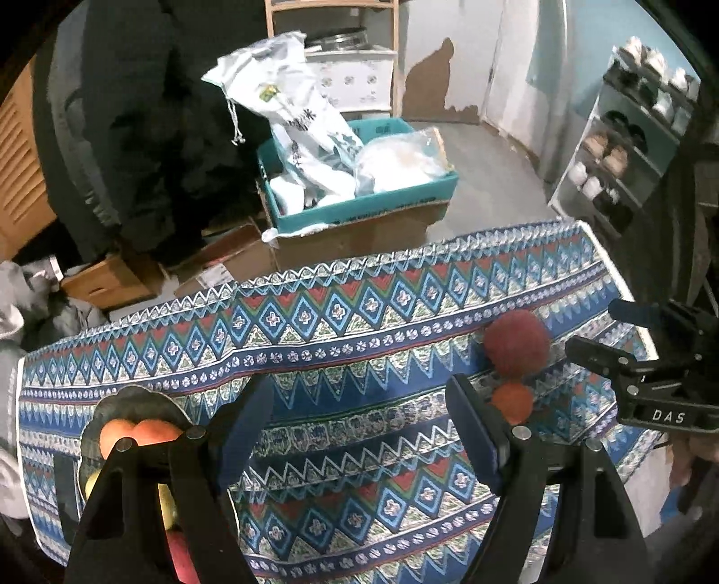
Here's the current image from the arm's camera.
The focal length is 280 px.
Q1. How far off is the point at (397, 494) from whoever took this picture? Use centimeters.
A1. 20.5

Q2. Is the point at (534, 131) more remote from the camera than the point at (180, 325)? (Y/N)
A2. Y.

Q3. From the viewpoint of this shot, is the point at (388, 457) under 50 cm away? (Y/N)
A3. Y.

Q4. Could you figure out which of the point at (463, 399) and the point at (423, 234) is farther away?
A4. point at (423, 234)

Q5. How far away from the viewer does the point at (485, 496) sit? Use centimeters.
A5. 20.1

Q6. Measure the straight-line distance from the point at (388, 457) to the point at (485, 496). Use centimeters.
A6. 11.1

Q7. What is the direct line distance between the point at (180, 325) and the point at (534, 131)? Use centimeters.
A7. 182.6

